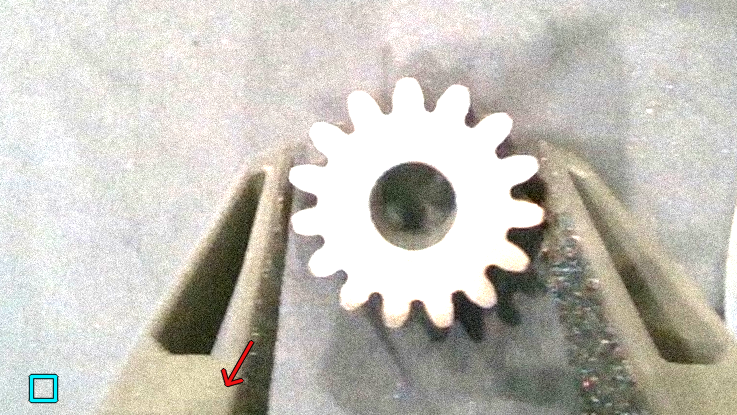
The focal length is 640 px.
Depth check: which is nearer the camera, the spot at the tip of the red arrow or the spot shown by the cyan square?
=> The spot at the tip of the red arrow
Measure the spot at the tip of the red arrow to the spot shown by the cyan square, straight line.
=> Roughly 3.8 in
